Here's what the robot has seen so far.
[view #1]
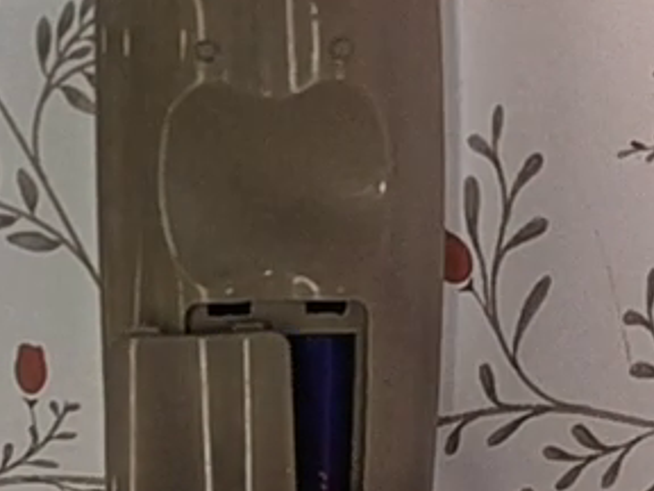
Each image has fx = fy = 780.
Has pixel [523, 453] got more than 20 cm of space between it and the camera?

Nope

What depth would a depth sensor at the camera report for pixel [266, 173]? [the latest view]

9.8 cm

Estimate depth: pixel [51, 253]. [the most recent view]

11.8 cm

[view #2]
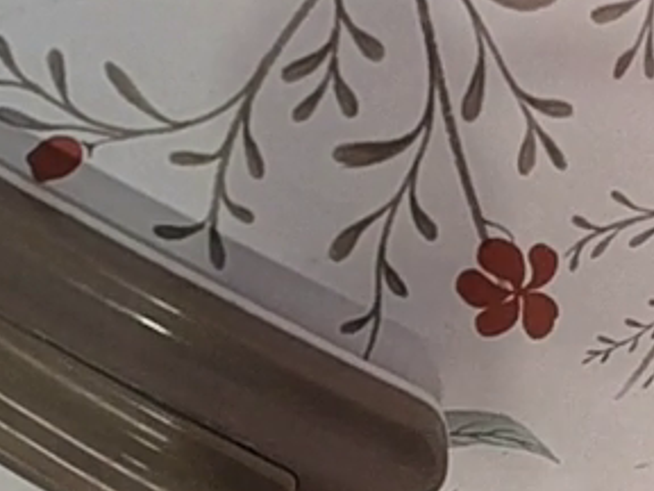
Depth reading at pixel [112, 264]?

11.3 cm

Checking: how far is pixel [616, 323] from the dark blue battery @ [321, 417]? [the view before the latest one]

5.9 cm

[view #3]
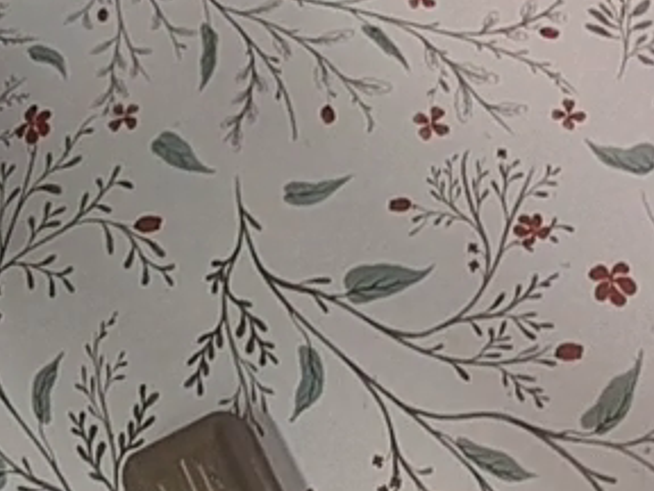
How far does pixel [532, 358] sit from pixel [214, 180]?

14.1 cm

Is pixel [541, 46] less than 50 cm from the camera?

Yep

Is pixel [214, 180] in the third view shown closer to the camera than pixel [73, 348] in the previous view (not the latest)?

Nope

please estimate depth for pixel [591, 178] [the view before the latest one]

11.7 cm

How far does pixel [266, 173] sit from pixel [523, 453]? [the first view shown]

7.2 cm

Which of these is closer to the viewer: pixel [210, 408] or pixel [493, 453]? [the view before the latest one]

Pixel [210, 408]

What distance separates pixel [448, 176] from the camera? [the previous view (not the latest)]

11.8 cm

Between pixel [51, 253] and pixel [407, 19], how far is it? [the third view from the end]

6.6 cm

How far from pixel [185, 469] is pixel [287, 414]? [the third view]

4.1 cm

